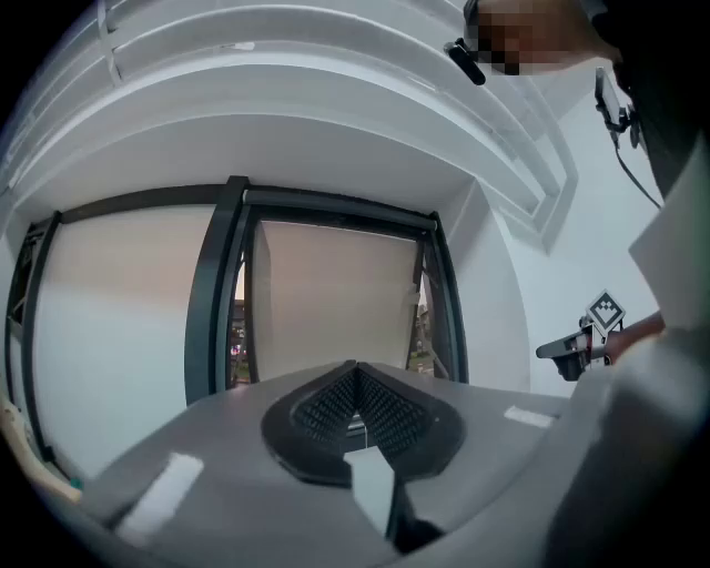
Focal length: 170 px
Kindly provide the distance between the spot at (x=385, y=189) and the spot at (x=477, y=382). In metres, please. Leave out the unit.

0.881

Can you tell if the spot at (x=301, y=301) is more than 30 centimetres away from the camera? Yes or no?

yes

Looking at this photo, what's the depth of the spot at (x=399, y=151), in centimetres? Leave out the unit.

47.7

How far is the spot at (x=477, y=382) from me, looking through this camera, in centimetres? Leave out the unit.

51.7

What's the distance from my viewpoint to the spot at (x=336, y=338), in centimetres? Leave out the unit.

77.4

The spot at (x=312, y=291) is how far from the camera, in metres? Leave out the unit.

0.722

